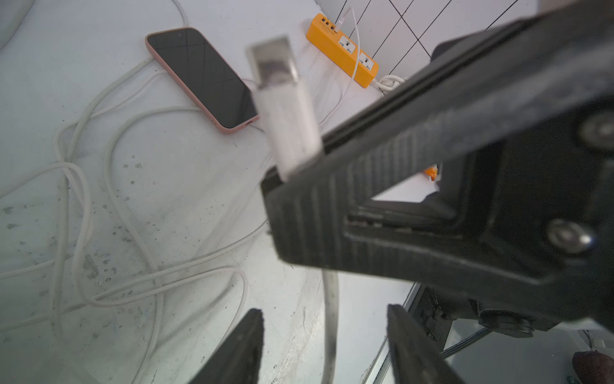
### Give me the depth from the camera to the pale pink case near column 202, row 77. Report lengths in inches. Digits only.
10.8

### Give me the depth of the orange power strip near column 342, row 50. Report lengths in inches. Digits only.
16.3

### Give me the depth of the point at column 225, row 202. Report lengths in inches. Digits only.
9.8

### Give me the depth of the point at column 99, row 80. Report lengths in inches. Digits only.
9.1

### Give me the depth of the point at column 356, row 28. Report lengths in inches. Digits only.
20.6

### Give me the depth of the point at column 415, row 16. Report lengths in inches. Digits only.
17.6

